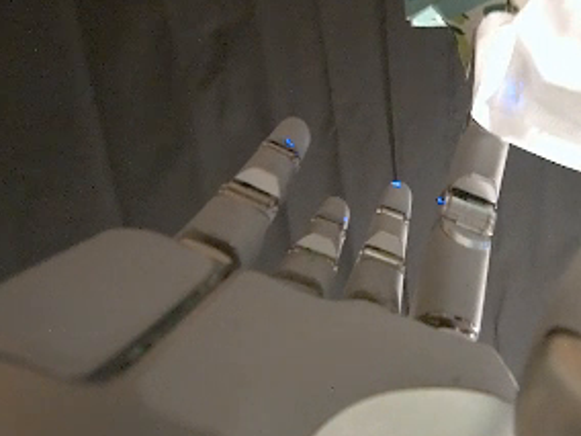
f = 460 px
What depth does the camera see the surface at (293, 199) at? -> 714 millimetres.
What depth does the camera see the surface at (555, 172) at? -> 725 millimetres.
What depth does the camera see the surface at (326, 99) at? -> 691 millimetres.
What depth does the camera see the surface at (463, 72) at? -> 691 millimetres.
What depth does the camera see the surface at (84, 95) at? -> 682 millimetres.
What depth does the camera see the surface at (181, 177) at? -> 703 millimetres.
